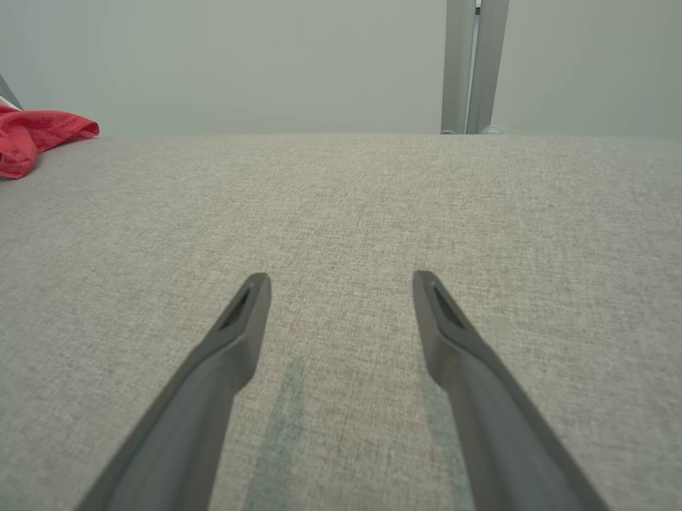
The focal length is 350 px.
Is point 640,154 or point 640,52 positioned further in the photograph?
point 640,52

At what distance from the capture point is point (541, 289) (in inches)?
5.67

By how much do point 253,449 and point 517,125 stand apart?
574 mm

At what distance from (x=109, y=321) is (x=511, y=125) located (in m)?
0.571

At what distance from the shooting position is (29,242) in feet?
0.714

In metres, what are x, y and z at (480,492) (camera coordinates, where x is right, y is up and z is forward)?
(0.025, -0.043, 0.064)

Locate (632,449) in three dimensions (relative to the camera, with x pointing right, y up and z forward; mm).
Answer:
(83, -55, 100)

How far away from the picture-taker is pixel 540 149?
0.800 ft

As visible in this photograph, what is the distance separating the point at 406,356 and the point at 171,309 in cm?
10.6

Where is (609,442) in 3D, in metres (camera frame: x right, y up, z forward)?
(0.078, -0.054, 0.102)

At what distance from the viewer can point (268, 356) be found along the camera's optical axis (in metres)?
0.135

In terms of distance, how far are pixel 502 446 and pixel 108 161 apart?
365 millimetres

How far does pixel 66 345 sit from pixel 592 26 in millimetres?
604

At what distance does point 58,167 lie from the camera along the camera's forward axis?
0.319 metres

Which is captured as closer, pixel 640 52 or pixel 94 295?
pixel 94 295

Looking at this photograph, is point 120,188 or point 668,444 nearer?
point 668,444

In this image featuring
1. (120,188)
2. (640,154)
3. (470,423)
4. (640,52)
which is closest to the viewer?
(470,423)

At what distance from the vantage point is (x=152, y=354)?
14.1 centimetres

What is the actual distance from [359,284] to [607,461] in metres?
0.099

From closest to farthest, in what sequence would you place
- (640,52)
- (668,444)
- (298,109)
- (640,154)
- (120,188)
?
(668,444)
(640,154)
(120,188)
(640,52)
(298,109)

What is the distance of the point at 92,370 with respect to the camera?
0.457 ft

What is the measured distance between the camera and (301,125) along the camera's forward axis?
62.3 centimetres

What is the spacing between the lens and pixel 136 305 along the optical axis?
0.163m
